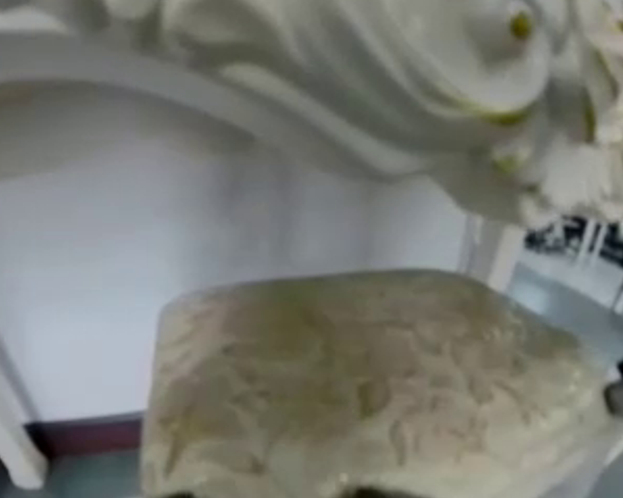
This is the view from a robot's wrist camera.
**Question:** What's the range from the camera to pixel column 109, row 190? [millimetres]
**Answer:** 385

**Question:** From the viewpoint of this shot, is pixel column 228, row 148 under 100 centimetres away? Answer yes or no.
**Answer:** Yes

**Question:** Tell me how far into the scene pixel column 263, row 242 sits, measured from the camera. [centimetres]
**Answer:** 48.6

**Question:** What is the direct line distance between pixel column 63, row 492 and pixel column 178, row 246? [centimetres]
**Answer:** 50.5

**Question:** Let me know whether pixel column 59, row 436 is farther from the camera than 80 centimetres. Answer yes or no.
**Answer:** No

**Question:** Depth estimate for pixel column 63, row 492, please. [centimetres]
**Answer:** 34.3

